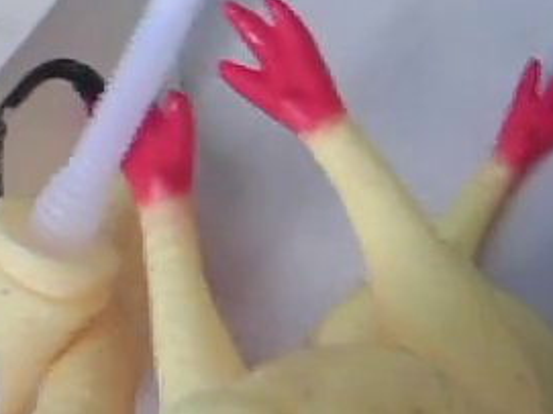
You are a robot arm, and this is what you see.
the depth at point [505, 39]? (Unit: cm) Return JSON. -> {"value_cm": 38.2}
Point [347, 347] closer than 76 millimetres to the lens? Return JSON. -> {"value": false}
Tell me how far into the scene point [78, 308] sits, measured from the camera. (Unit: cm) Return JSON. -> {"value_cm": 26.7}
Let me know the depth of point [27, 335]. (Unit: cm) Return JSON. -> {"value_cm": 26.4}
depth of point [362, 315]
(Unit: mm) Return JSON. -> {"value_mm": 253}
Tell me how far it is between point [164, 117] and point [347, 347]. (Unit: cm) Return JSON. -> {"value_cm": 11.0}
